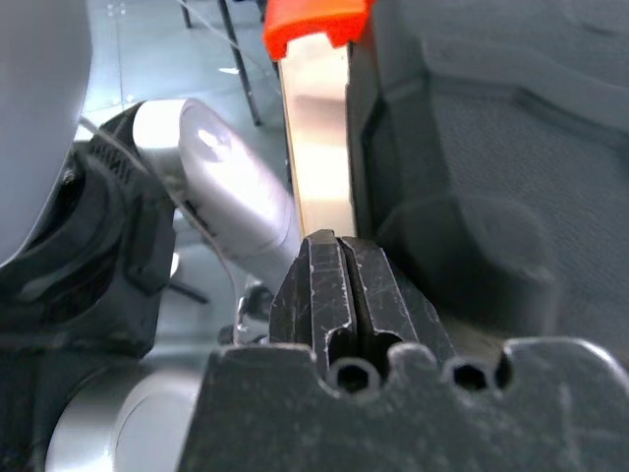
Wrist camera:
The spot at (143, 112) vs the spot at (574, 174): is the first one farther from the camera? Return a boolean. True
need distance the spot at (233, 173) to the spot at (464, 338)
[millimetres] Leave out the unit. 289
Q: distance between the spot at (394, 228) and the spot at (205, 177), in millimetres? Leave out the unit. 256
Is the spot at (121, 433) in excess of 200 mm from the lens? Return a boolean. True
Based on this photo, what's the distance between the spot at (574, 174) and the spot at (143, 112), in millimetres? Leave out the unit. 300
